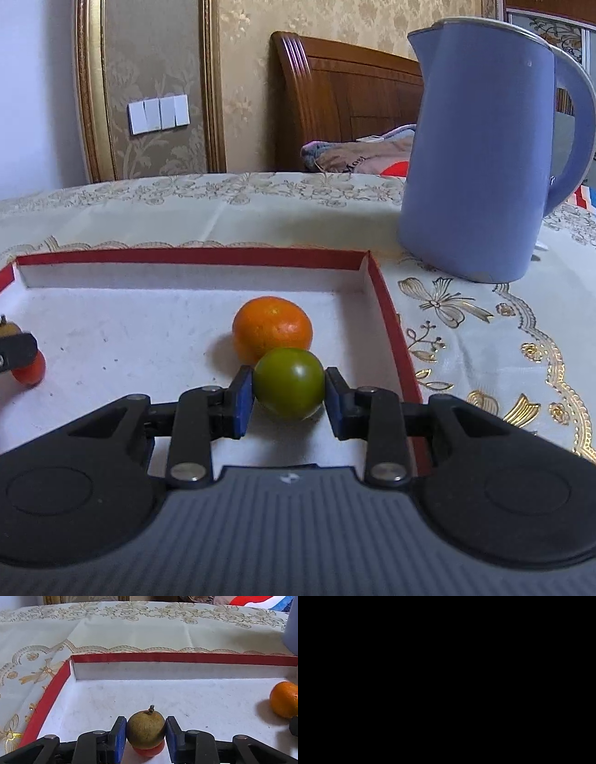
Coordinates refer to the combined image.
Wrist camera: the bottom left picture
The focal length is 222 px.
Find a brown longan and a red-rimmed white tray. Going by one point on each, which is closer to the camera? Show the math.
Brown longan: pixel (145, 730), depth ≈ 13.9 cm
Red-rimmed white tray: pixel (177, 659), depth ≈ 25.9 cm
Compare the depths: 13.9 < 25.9
Closer to the camera: brown longan
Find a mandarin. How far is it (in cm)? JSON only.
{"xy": [288, 700], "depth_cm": 19.5}
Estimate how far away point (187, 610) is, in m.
0.503
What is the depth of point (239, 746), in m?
0.085
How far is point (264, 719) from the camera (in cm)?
20.9
